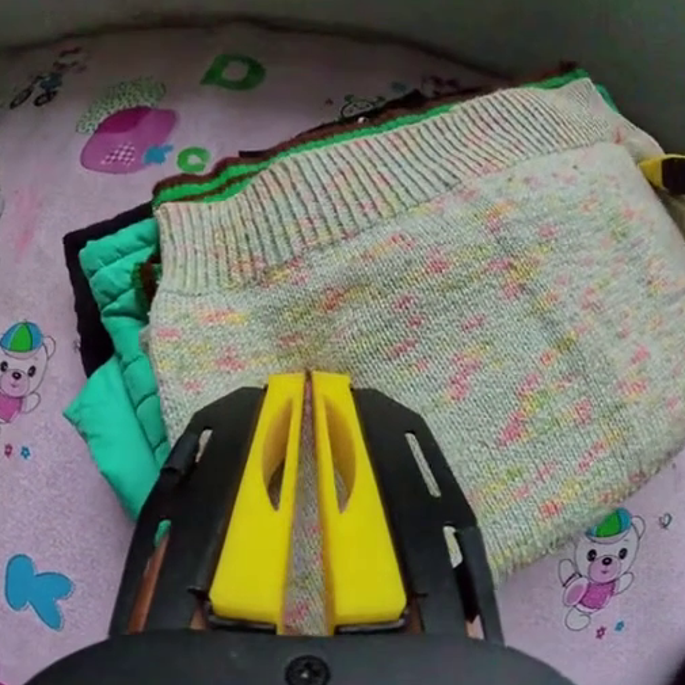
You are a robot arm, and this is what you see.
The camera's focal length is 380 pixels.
Relative to the camera, the point at [99, 539] sits at a depth of 26.3 cm.
Relative to the camera, the point at [446, 600] sits at a depth of 6.0 cm.
Relative to the camera, the point at [579, 647] sits at a depth of 27.4 cm.
Relative to the camera, the point at [233, 50] sits at a depth of 44.4 cm.
Relative to the camera, the point at [490, 662] sits at a depth of 4.4 cm.
